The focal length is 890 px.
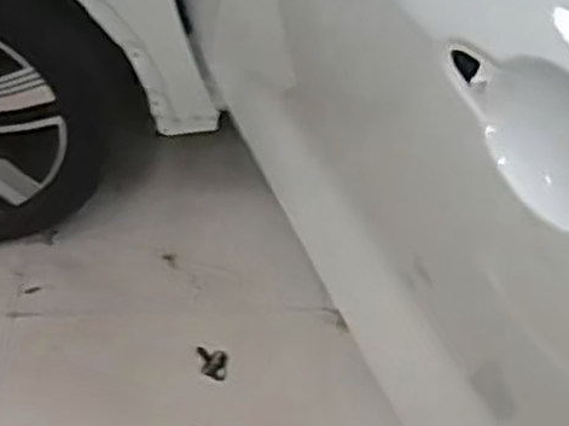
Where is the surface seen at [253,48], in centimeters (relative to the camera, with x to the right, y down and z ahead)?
(-5.1, -26.9, 143.3)

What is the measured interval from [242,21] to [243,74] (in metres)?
0.094

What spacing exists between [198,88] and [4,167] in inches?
17.17

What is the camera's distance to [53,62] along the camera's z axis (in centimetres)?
157.8

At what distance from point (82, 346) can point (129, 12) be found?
662 mm

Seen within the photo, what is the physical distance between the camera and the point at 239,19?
1.427 metres

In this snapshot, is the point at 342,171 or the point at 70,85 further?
the point at 70,85

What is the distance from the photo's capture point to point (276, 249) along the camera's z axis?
5.741 feet

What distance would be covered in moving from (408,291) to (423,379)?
0.468 ft

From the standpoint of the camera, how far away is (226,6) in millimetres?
1438

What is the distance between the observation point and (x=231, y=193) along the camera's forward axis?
1799mm

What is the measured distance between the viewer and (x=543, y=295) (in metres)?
1.378

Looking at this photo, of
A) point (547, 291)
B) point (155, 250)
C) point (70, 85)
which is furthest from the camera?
point (155, 250)

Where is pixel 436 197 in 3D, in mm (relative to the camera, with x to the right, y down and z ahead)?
(237, -27, 1411)

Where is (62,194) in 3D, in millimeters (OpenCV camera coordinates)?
(-446, -37, 1773)

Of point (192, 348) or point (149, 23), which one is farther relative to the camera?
point (192, 348)

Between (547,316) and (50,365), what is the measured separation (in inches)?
35.40

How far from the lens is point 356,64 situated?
1376mm

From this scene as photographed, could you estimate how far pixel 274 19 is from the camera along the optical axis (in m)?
1.368

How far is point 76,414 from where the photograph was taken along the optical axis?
1649mm

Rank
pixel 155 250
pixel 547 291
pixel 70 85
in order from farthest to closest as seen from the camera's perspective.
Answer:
pixel 155 250 → pixel 70 85 → pixel 547 291

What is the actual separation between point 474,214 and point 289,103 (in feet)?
1.108
